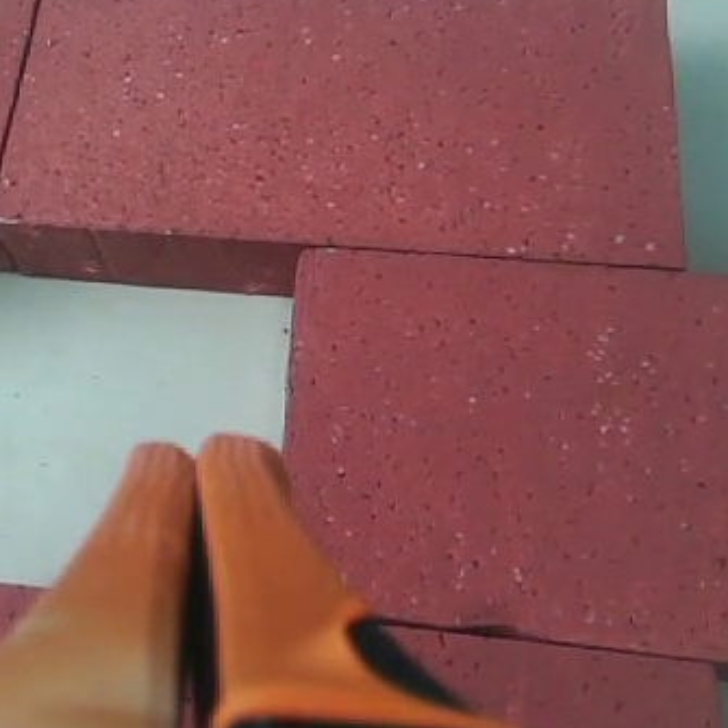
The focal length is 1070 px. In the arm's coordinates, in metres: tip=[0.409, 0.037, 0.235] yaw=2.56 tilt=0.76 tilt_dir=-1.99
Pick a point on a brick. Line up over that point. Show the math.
Brick: pixel (622, 459)
Where the gripper would land: (297, 621)
Error right in the image ≈ 0.098 m
Error up in the image ≈ 0.046 m
Image right, in the arm's axes = (cos(yaw), sin(yaw)) = (cos(2.56), sin(2.56)) = (-0.836, 0.549)
Image up, in the arm's axes = (-sin(yaw), cos(yaw)) = (-0.549, -0.836)
Move = error right × image right + error up × image up = 0.098 × (-0.836, 0.549) + 0.046 × (-0.549, -0.836) = (-0.107, 0.015) m
New position = tip + move = (0.409, 0.037) + (-0.107, 0.015) = (0.302, 0.052) m
Distance to move = √((-0.107)² + 0.015²) = 0.108 m
Lined up before moving (within 0.02 m)? 0.108 ≥ 0.02, so no
